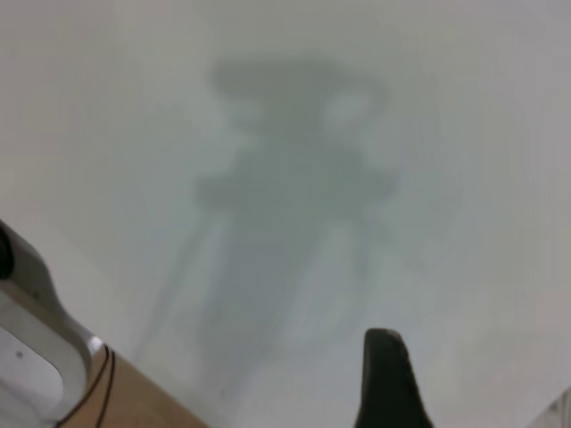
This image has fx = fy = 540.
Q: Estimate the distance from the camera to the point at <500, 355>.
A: approximately 50.9cm
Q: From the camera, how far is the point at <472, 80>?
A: approximately 43.9cm
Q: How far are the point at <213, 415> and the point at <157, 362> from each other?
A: approximately 7.2cm
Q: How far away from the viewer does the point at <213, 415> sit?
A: approximately 48.8cm
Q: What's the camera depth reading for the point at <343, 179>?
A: approximately 44.8cm
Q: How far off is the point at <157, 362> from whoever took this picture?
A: approximately 47.0cm
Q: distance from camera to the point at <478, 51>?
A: approximately 43.2cm
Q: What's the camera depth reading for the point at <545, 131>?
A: approximately 45.8cm
